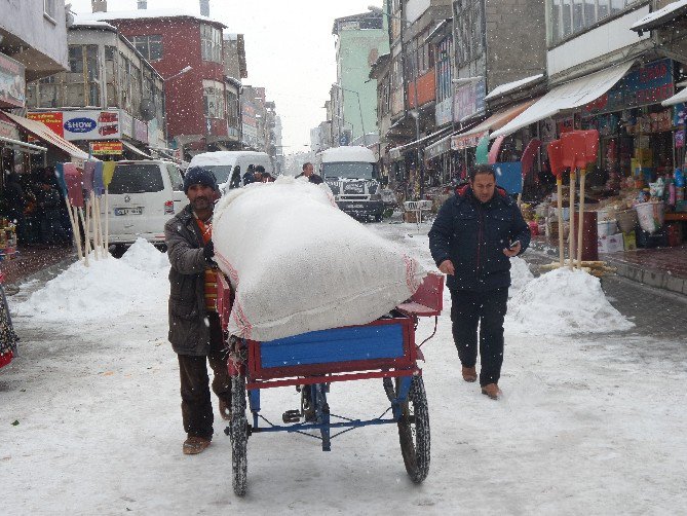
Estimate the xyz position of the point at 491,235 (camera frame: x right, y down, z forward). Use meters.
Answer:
(1.09, -0.16, 6.63)

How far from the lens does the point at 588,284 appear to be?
397 inches

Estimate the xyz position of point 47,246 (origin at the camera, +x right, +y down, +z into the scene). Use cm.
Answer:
(-767, -31, 2334)

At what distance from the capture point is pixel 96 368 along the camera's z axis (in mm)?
8155

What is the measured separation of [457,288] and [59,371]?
3717 millimetres

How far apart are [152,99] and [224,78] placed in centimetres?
1489

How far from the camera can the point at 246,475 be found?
4.69m

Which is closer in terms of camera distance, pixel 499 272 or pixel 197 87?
pixel 499 272

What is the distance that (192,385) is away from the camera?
537cm

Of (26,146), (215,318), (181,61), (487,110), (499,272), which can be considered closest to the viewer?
(215,318)

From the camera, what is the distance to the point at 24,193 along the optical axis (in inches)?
901

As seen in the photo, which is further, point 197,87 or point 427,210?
point 197,87

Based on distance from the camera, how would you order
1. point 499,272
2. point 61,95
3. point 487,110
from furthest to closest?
point 61,95
point 487,110
point 499,272

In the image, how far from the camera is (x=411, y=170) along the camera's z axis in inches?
1953

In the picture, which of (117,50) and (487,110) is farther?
(117,50)

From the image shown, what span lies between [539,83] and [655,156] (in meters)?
6.34

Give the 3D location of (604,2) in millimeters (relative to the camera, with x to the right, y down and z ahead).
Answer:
(5412, -5295, 18675)

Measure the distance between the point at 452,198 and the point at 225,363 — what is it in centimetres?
217

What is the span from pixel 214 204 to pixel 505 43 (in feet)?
87.9

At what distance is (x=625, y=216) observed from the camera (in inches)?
636

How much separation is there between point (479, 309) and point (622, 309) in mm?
4309

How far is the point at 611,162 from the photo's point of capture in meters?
19.3

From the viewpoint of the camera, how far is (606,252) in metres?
15.9
